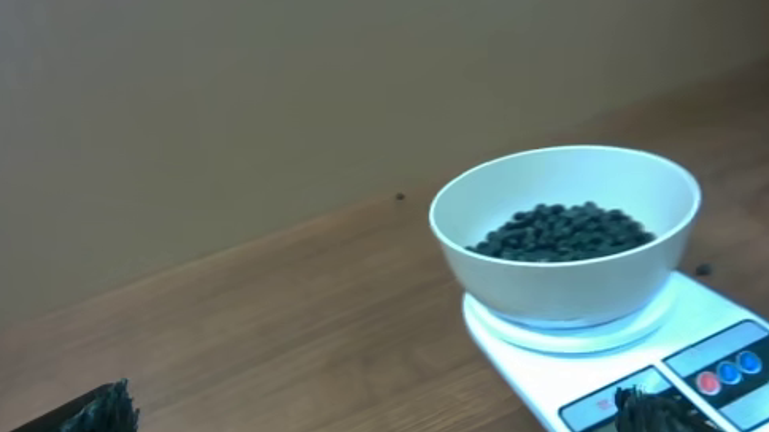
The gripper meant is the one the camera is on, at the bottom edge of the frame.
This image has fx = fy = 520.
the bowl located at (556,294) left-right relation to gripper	Right.
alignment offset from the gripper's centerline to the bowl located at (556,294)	Right: 9 centimetres / down: 8 centimetres.
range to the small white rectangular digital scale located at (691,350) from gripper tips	28 centimetres.
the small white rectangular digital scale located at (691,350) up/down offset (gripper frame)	Down: 12 centimetres.
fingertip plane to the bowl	17 centimetres.
